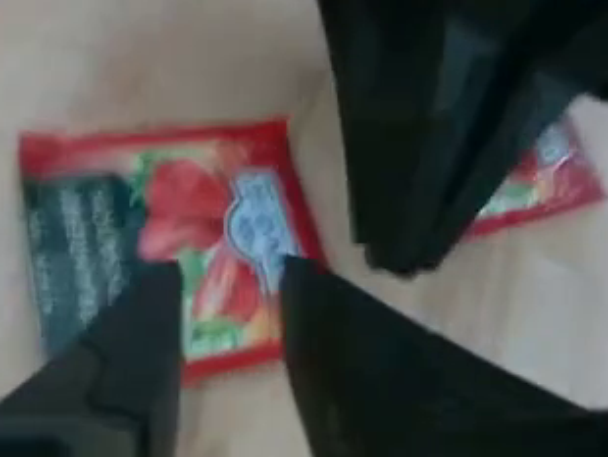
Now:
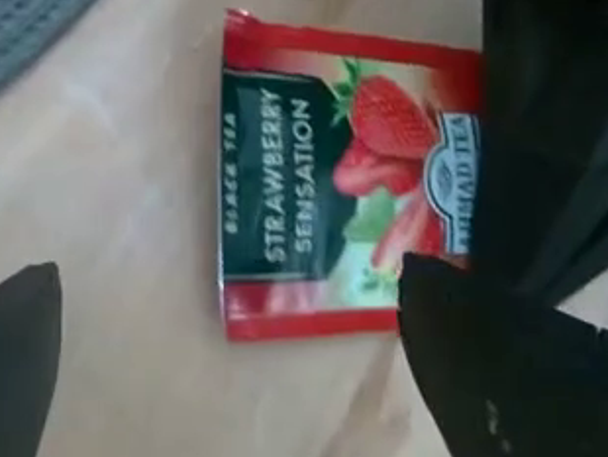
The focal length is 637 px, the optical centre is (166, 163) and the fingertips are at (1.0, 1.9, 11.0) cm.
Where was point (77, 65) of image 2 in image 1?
out of view
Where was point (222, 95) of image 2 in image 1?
[25, 196]
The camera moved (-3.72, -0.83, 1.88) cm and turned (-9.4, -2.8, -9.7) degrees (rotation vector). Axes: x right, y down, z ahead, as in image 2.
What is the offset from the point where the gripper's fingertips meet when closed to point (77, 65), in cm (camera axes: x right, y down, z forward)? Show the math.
Match in image 1: out of view, so can't triangulate
Depth by eye ~ 13.3 cm
Right of the camera = (x - centre x) * depth / focal length = (77 - 166) * 13.3 / 637 = -1.9 cm
Down from the camera = (y - centre y) * depth / focal length = (65 - 163) * 13.3 / 637 = -2.0 cm
Offset = (right, down, depth) - fingertips = (-1.9, -2.0, 13.3) - (1.0, 1.9, 11.0) = (-2.9, -3.9, 2.3) cm
If I closed now, would that point be between the fingertips? no
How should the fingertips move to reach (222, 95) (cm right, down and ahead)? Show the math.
Match in image 1: (25, 196)
Lens distortion: small
With the camera's turn undone = (25, 196) rotated by (9.4, 2.8, 9.7) degrees = (62, 70)
Parallax in x = 62 - 222 = -160 px
Pixels from centre = 62 - 166 = -104 px
Depth = (focal length * move right - pixels from centre * move ahead) / parallax = (637 * (-3.72) - (-104) * 1.88) / (-160) = (-2369.64 - (-195.52)) / (-160) = -2174.12 / (-160) = 13.6 cm
Right of the camera = (x - centre x) * depth / focal length = (222 - 166) * 13.6 / 637 = 1.2 cm
Down from the camera = (y - centre y) * depth / focal length = (95 - 163) * 13.6 / 637 = -1.5 cm
Offset = (right, down, depth) - fingertips = (1.2, -1.5, 13.6) - (1.0, 1.9, 11.0) = (0.2, -3.4, 2.6) cm
If I closed now, would that point be between the fingertips? no
